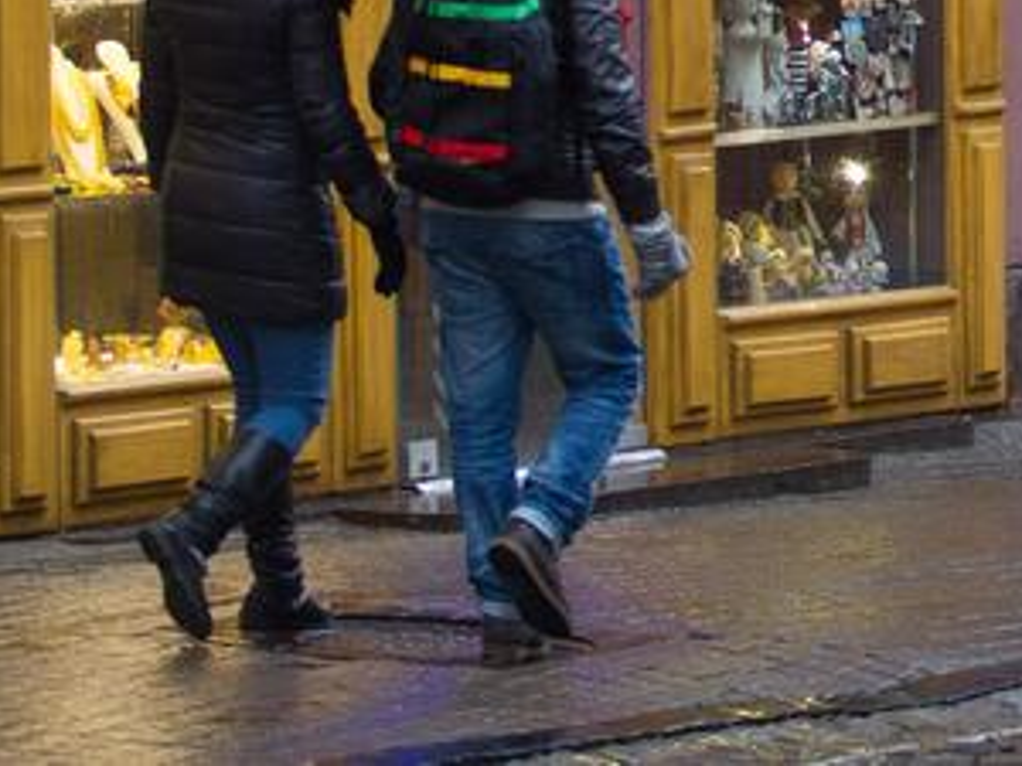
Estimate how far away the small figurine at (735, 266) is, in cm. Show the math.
Opposite edges: (738, 213), (738, 306)
Real size ≈ 27.6 cm
Size in the image = 306 - 213 = 93 px
Focal length ≈ 4610 px
Depth = focal length × real size / size in the image = 4610 × 27.6 / 93 = 1368.1 cm
